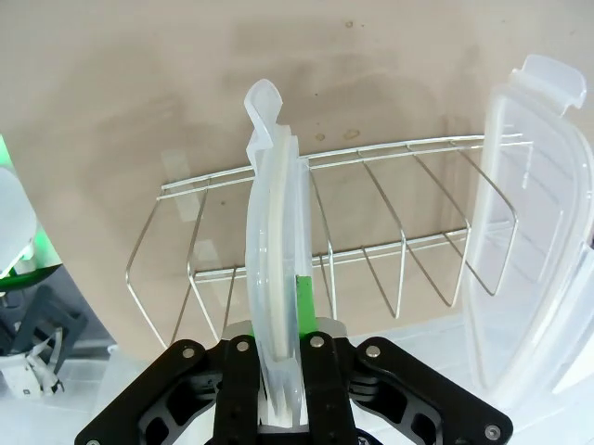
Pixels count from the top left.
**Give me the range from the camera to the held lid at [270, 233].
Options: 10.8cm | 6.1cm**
10.8cm

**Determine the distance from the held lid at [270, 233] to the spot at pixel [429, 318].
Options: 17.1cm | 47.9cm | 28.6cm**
28.6cm

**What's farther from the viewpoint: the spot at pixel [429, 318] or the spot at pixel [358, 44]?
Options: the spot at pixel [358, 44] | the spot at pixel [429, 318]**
the spot at pixel [429, 318]

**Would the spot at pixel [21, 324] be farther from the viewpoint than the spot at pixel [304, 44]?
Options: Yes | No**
Yes

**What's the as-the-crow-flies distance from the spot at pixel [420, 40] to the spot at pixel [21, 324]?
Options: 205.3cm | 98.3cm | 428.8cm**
205.3cm

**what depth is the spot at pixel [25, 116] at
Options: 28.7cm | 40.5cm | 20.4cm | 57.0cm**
20.4cm

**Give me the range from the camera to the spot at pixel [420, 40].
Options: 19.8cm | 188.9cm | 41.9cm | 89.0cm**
19.8cm

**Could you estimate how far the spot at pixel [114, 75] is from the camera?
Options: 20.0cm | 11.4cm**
20.0cm

